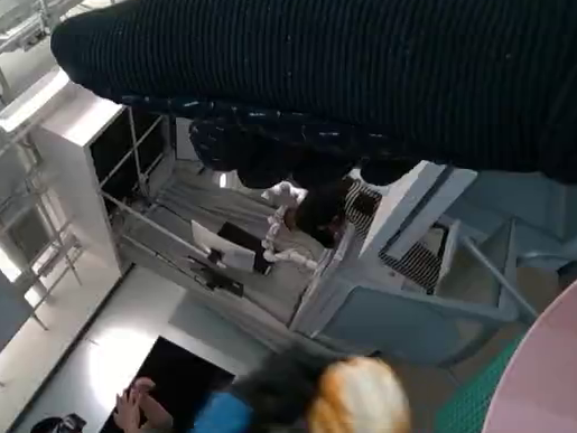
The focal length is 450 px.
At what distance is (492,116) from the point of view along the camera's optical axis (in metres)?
0.063

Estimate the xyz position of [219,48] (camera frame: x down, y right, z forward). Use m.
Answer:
(-0.026, -0.011, 0.071)

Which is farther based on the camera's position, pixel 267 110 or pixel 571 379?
pixel 571 379

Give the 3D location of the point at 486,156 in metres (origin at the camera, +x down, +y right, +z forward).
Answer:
(-0.009, 0.028, 0.066)

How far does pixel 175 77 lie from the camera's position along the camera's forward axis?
0.074 metres

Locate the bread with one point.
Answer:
(360, 408)

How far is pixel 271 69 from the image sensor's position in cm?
6.9

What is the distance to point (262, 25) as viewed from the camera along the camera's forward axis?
0.068 metres

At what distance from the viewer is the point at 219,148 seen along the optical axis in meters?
0.102

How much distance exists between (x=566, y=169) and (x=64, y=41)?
0.082 metres

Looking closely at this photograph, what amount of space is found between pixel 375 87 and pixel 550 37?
0.85 inches

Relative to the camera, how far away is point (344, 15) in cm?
6.5

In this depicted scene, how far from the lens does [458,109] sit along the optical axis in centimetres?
6.4

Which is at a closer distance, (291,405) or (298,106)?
(298,106)

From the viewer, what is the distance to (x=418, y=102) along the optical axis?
0.065 meters

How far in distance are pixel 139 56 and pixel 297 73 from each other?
0.027 meters
